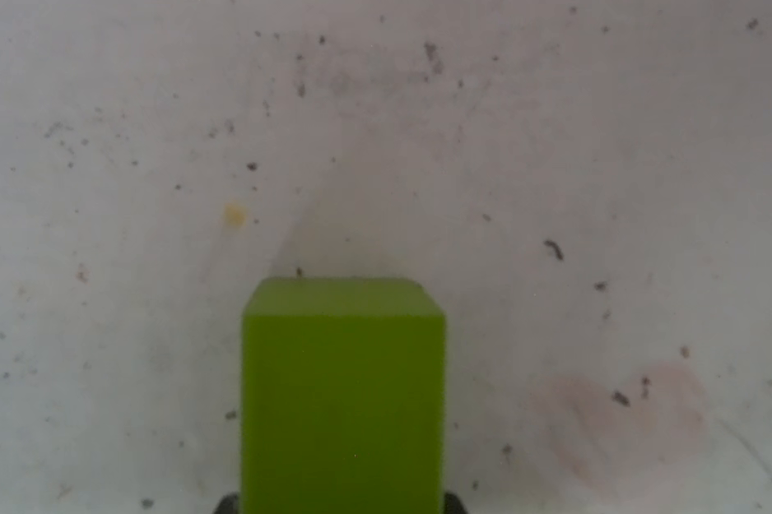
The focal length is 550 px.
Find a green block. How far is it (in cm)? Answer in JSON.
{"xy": [341, 378], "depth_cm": 7.8}
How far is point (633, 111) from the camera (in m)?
0.107
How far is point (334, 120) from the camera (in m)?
0.105
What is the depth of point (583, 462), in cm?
11.0
